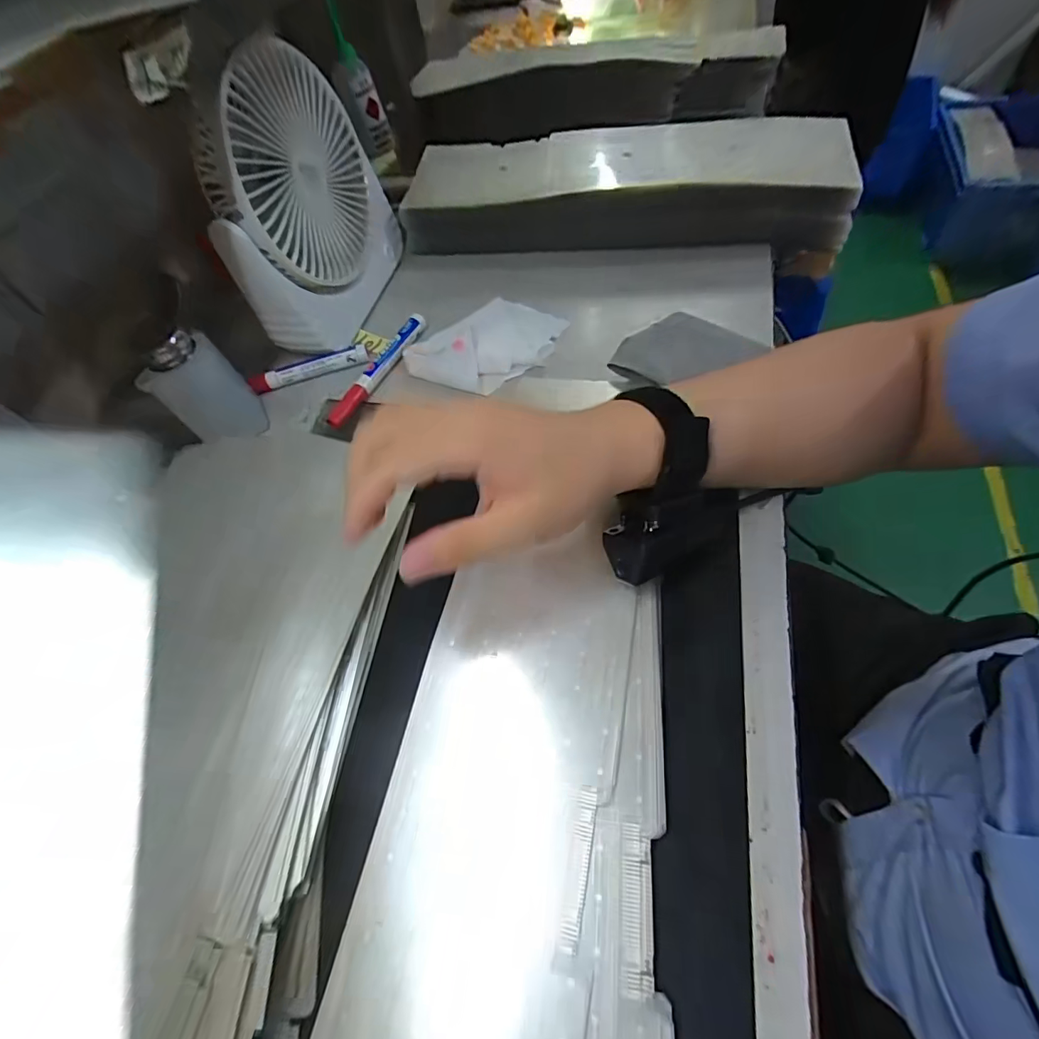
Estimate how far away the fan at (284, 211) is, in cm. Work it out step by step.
Edge pixels: (225, 62), (354, 338)
Real size across the view: about 27.3 cm
Size in the image = sqrt((354 - 225)^2 + (338 - 62)^2) = 305 px
Focal length: about 480 px
Depth = focal length * real size / size in the image = 480 * 27.3 / 305 = 43.0 cm
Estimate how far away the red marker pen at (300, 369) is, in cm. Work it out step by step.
Edge pixels: (251, 386), (367, 352)
Real size across the view: about 11.4 cm
Size in the image = sqrt((367 - 251)^2 + (386 - 352)^2) = 121 px
Depth = focal length * real size / size in the image = 480 * 11.4 / 121 = 45.2 cm
